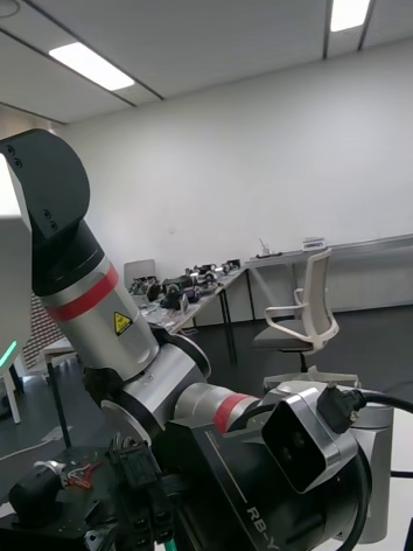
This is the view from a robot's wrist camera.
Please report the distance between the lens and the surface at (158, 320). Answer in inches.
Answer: 112.2 in.
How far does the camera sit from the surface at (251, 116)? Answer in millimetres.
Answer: 4971 mm.
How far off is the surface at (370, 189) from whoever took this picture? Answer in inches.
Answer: 184.8 in.
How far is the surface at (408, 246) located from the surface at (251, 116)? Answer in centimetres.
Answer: 212.0 cm.
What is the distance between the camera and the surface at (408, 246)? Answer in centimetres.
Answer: 463.5 cm.
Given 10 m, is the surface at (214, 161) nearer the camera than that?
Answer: Yes.
